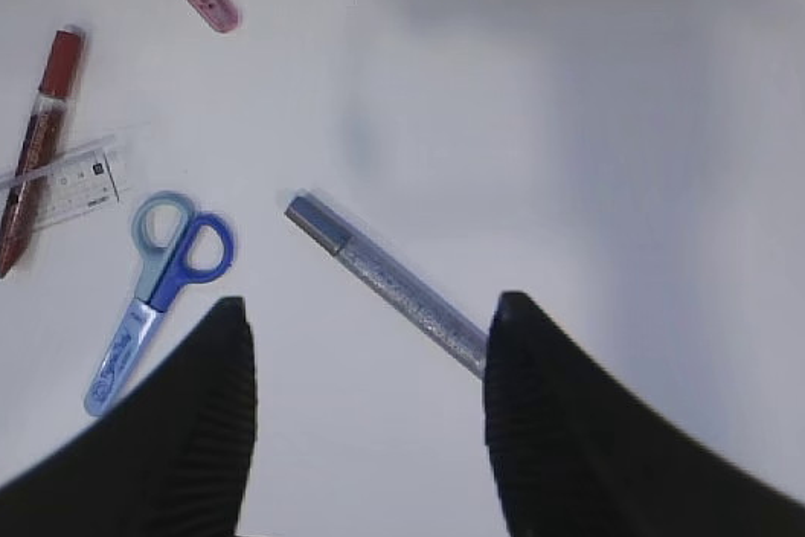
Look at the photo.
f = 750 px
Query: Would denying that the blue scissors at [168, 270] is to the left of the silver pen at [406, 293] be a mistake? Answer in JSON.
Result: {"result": "yes"}
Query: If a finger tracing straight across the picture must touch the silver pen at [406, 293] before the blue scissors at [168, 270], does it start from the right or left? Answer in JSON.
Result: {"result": "right"}
